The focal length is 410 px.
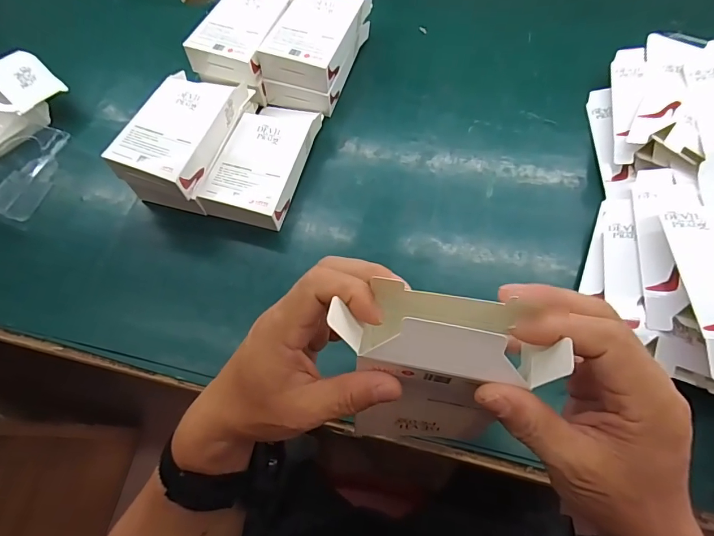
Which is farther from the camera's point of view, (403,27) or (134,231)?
(403,27)

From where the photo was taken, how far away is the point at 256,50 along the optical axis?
51.0cm

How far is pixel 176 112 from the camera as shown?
467mm

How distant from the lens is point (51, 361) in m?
0.790

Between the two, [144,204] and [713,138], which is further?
[144,204]

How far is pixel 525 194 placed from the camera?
0.505m

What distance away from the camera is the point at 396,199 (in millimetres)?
502

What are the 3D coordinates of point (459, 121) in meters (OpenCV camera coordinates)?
(0.138, -0.197, 0.552)

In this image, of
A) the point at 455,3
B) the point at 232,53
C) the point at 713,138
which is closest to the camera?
the point at 713,138

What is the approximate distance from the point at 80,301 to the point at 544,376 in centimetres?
46.5

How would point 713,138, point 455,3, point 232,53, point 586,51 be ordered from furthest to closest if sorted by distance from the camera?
1. point 455,3
2. point 586,51
3. point 232,53
4. point 713,138

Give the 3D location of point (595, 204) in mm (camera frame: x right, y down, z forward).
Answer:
(281, -75, 492)

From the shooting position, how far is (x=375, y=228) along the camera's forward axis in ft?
1.598

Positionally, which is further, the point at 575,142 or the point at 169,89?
the point at 575,142

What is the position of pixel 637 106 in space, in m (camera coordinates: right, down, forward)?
(0.337, -0.194, 0.498)

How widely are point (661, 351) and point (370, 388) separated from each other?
0.952 ft

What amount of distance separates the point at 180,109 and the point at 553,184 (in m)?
0.456

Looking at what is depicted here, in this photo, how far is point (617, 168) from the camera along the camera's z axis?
50.0 cm

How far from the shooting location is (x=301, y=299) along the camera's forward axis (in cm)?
22.8

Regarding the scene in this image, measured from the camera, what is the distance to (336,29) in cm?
52.4

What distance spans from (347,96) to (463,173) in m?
0.201

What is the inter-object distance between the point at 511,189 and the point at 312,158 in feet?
0.832

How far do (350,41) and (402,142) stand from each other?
0.157 m
